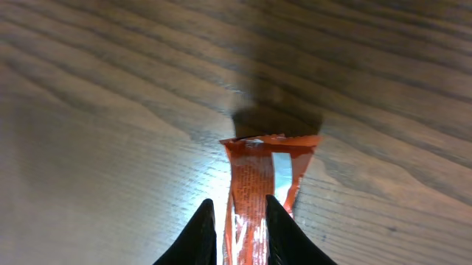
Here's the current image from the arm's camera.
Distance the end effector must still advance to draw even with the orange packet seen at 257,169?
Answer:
2.3 centimetres from the fingertips.
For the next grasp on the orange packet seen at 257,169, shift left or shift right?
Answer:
I'd say right.
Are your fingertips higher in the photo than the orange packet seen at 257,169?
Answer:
No.
